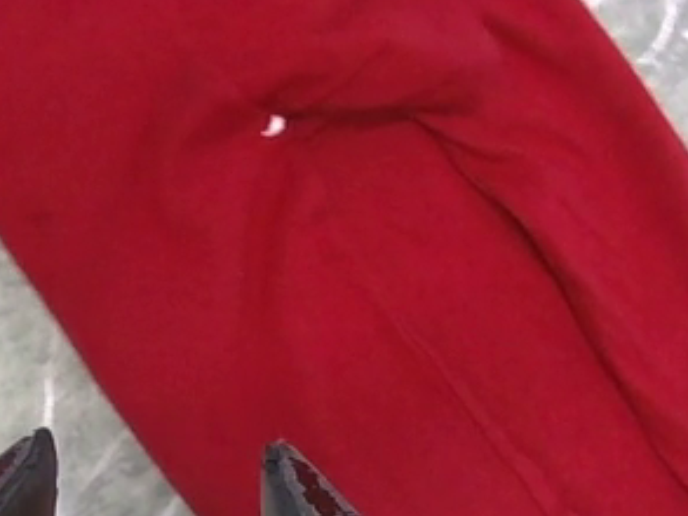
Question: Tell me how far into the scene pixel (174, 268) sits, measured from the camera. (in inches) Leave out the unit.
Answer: 12.4

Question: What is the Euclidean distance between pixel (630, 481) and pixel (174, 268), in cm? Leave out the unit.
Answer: 20.1

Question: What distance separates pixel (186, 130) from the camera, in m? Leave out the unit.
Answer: 0.325

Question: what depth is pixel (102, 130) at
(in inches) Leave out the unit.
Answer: 12.3

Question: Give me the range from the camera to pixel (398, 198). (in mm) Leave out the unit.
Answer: 363

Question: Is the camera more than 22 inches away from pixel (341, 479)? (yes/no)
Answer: No.

